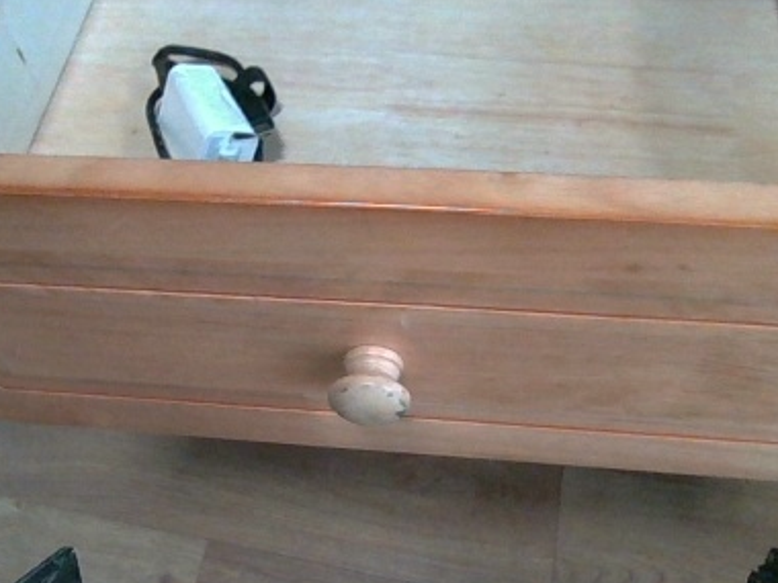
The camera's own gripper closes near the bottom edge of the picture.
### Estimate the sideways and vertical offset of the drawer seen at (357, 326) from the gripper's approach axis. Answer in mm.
The gripper should go 3 mm to the left and 35 mm down.

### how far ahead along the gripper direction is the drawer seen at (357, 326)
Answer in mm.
141 mm along the approach axis.

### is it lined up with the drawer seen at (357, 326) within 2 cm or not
No

